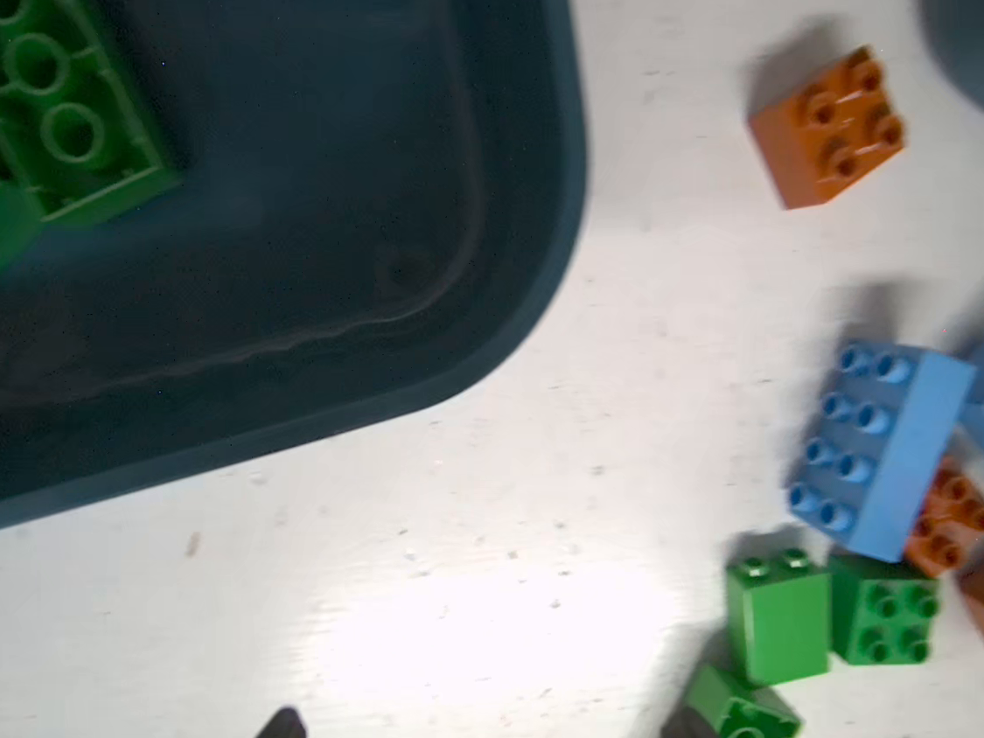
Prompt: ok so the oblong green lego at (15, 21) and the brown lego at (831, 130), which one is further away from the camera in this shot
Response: the brown lego

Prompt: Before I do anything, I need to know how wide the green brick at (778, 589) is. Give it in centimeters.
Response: 3.5 cm

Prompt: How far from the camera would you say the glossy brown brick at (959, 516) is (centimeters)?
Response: 20.6 cm

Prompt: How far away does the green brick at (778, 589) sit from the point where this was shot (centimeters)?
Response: 20.7 cm

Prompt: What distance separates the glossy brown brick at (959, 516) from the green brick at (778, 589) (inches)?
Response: 2.7 in

